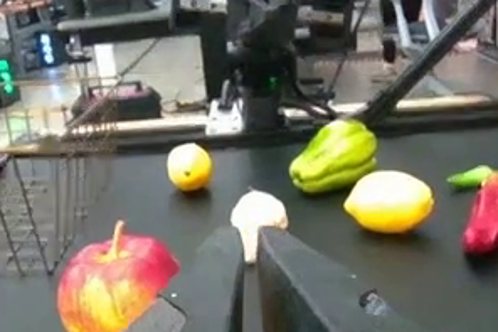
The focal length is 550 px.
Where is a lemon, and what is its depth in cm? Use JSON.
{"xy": [391, 199], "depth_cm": 45.9}
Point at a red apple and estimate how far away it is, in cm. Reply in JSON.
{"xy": [115, 277], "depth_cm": 31.9}
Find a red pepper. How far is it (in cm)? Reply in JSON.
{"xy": [495, 218], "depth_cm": 43.2}
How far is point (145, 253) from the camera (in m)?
0.331
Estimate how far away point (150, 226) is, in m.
0.515
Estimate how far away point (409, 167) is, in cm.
58.1
